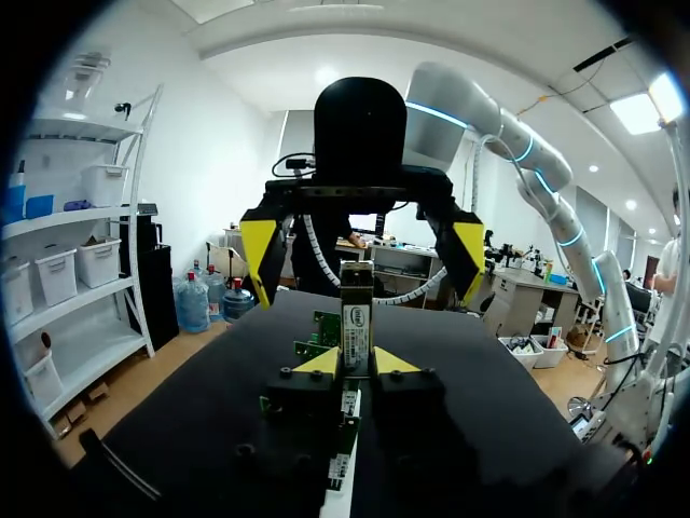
What is the distance between the camera and point (301, 148)? Tell me briefly.
Around 2.89m.
Camera distance of point (303, 97)? Answer in a sentence.
I'd say 2.32m.
Does point (273, 323) sit beyond the 1.2m mark from the camera?
No
Point (424, 264) — depth? Tell me briefly.
Roughly 2.84m from the viewpoint.
